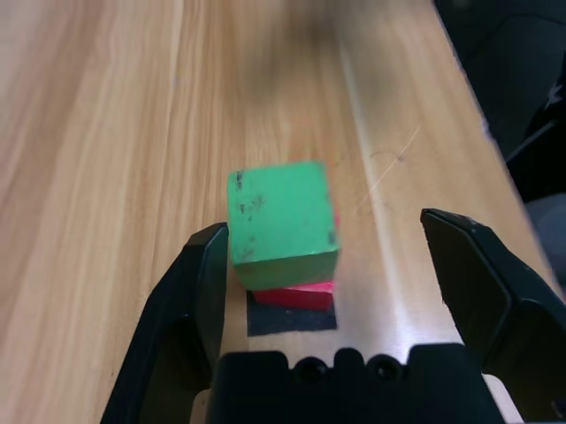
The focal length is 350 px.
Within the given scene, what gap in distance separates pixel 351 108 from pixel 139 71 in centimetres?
17.9

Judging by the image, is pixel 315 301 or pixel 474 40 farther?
pixel 474 40

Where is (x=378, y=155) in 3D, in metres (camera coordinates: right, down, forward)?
(0.065, -0.041, 0.242)

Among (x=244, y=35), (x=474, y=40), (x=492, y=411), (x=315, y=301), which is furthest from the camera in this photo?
(x=474, y=40)

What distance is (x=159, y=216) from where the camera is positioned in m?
0.227

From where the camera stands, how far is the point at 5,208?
0.759 feet

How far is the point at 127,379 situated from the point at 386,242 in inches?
6.94

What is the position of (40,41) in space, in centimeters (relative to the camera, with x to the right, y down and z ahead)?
(-21.6, -15.3, 30.8)

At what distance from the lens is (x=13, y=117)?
26.9 centimetres

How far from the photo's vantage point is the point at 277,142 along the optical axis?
25.2 centimetres

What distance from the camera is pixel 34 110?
27.2cm

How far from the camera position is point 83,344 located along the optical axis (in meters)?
0.190

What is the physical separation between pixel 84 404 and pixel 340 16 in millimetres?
339

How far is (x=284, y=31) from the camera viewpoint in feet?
0.996

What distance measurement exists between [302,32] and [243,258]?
246mm

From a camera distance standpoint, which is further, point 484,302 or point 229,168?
point 229,168

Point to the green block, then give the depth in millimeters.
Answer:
[280, 220], 138 millimeters

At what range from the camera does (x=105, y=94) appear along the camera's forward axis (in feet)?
0.916
